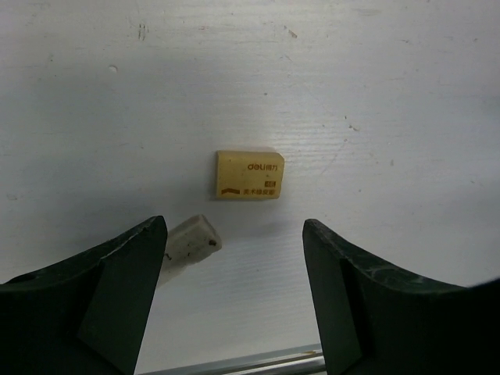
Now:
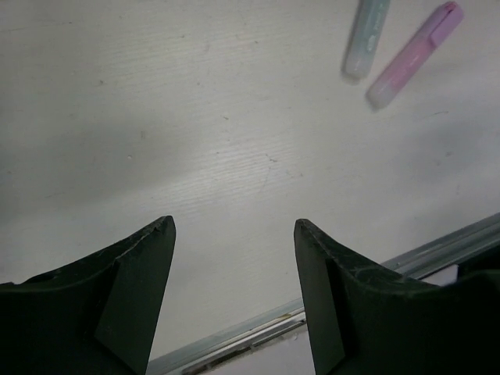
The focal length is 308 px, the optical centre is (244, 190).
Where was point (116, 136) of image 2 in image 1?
[94, 24]
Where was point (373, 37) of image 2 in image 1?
out of view
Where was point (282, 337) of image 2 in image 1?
out of view
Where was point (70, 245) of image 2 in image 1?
[0, 196]
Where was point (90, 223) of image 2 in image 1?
[34, 167]
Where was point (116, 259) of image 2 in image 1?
on the gripper
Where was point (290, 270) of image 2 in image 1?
hidden
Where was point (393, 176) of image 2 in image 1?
out of view
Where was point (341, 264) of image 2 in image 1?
on the gripper
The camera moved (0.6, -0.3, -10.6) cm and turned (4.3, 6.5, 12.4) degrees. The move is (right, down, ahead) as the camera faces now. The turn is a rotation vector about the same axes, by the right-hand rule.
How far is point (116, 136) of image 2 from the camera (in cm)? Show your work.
Same point in image 1: (94, 24)
Lens distortion: small
Without the rotation = (94, 24) rotated by (-4.3, -6.5, -12.4) degrees = (23, 83)
Parallax in x = 23 − 116 = -93 px
Pixels from centre = 23 − 244 = -221 px
Depth = (focal length × move right − pixels from centre × move ahead) ÷ parallax = (308 × 0.6 − (-221) × (-10.6)) ÷ (-93) = (184.8 − 2342.6) ÷ (-93) = -2157.8 ÷ (-93) = 23.2 cm
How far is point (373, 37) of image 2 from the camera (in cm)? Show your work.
Same point in image 1: out of view, so can't triangulate
Estimated depth ≈ 26.3 cm
